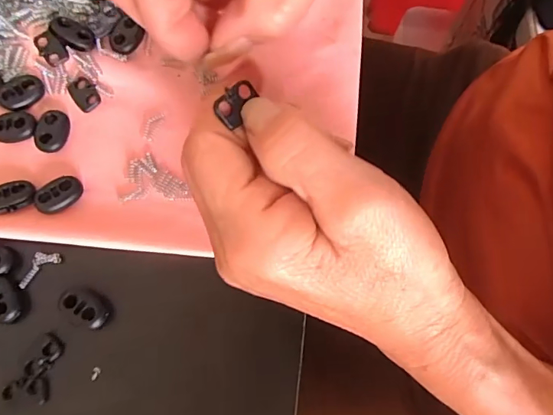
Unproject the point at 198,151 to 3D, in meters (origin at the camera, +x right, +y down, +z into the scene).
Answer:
(-0.026, -0.018, 0.145)

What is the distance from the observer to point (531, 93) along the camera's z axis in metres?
0.298

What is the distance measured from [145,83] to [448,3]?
1.013 m

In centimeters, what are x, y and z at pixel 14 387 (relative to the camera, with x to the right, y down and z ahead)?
(-11.3, 7.8, 19.5)

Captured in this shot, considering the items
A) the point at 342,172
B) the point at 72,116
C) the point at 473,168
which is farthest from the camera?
the point at 473,168

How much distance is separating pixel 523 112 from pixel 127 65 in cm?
26.0

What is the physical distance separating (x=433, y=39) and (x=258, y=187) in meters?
1.104

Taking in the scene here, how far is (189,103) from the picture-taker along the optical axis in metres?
0.224

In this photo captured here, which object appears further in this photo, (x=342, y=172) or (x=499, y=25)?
(x=499, y=25)

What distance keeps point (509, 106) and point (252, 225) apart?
0.866 ft

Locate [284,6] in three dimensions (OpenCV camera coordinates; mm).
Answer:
(3, -72, 156)

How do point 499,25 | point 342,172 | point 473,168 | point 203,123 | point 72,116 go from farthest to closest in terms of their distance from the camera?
point 499,25, point 473,168, point 72,116, point 203,123, point 342,172

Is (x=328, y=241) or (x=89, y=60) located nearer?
(x=328, y=241)

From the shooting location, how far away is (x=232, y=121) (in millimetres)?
154

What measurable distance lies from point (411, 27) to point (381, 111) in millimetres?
784

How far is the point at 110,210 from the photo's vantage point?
211 mm

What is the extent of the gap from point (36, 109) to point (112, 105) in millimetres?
37

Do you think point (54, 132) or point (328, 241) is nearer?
point (328, 241)

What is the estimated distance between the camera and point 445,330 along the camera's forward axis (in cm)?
15.0

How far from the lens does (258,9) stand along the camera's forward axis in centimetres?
15.6

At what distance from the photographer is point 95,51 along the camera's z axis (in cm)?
23.0

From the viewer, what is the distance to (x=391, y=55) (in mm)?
473

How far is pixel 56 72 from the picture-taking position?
0.755ft
